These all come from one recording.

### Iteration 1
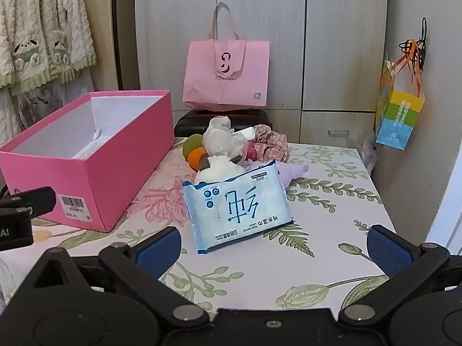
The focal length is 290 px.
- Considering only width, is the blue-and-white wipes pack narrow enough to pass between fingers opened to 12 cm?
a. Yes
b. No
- a

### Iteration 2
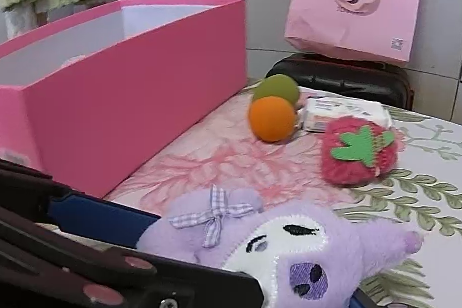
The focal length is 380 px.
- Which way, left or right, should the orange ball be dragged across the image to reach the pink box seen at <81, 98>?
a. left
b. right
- a
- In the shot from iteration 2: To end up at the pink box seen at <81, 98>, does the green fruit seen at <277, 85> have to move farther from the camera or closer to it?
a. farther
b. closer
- b
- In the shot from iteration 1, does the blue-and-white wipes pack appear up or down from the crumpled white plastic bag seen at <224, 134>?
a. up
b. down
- b
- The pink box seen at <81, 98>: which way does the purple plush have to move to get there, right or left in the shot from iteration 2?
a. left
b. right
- a
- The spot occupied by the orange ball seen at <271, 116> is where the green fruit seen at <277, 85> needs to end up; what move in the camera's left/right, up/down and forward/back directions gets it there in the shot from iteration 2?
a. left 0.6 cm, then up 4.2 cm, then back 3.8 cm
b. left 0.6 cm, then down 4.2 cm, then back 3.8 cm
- b
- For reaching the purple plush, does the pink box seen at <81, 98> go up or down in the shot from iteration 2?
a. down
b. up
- a
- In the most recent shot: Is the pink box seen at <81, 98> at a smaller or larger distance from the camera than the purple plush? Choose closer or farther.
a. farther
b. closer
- a
